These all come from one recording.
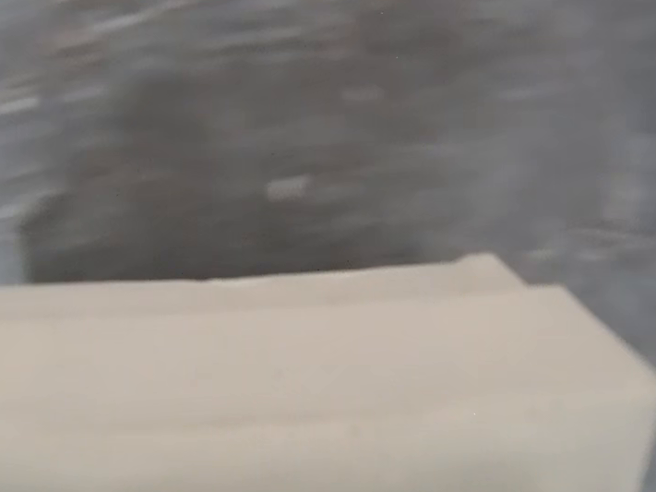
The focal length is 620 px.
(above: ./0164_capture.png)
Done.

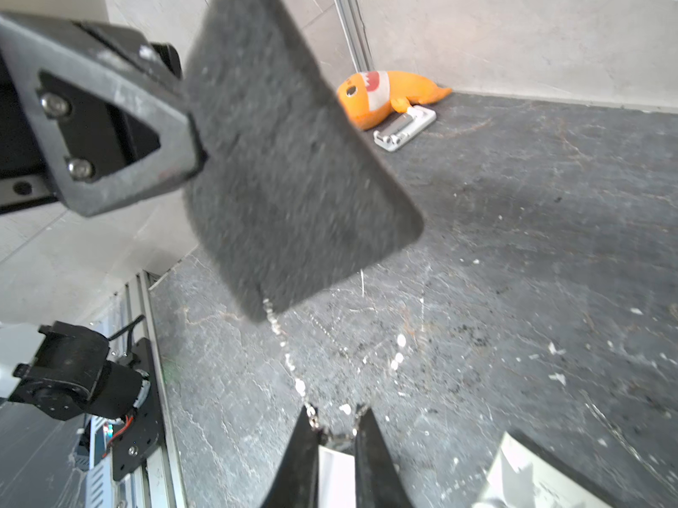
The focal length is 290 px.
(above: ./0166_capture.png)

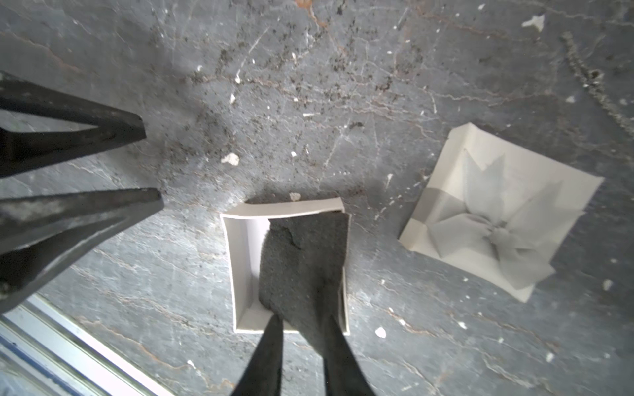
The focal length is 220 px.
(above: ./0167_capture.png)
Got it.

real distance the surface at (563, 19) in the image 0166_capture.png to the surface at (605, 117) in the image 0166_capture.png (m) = 0.141
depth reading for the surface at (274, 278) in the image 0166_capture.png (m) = 0.097
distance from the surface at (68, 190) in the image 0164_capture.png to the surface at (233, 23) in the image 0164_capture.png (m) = 0.032
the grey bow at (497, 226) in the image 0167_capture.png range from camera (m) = 0.122
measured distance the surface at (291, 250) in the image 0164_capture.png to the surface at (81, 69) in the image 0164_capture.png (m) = 0.038
